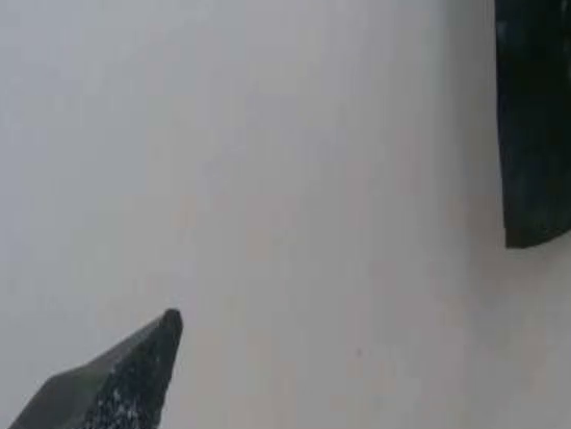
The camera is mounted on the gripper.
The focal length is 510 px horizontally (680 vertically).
What is the distance between the camera and pixel 101,176?
(A) 73.1cm
(B) 47.8cm
B
What distance separates pixel 460,145 from the camera?
(A) 45.8cm
(B) 29.1cm
A
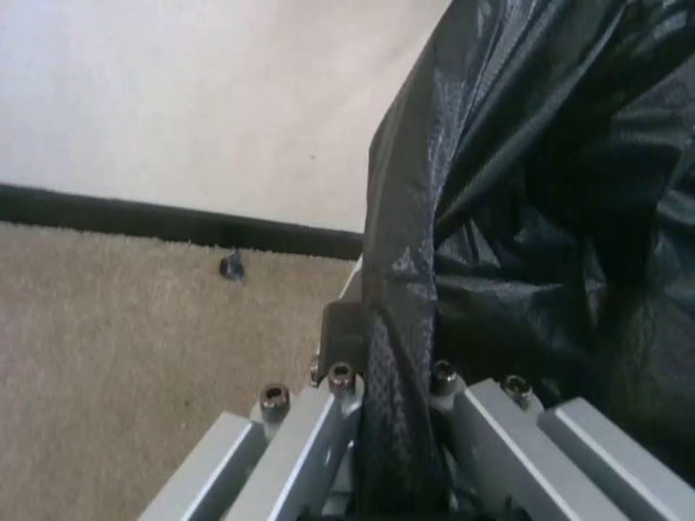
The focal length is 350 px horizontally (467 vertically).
What is the distance between the camera and pixel 145,399?
(A) 45.6cm
(B) 32.5cm
(C) 64.0cm
A
What distance separates pixel 171,58 from the camera?
(A) 39.1cm
(B) 186.6cm
(C) 85.5cm
A
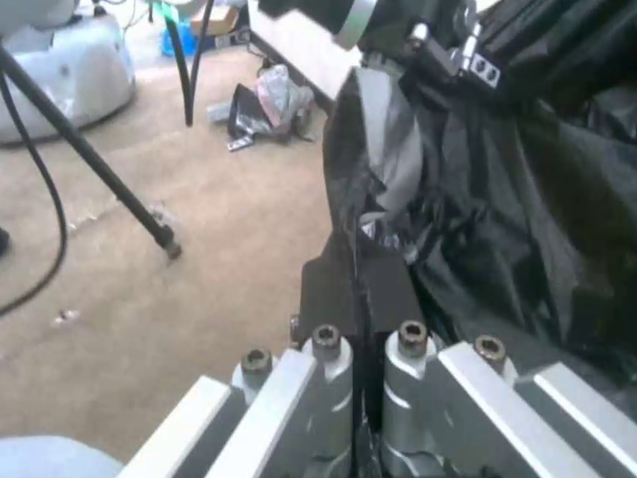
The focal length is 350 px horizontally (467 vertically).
What is the distance between the camera and pixel 236,250?
(A) 80.4cm
(B) 115.2cm
A
What distance separates pixel 208,245 from the camera?
(A) 38.3cm
(B) 17.9cm
(C) 82.0cm
C
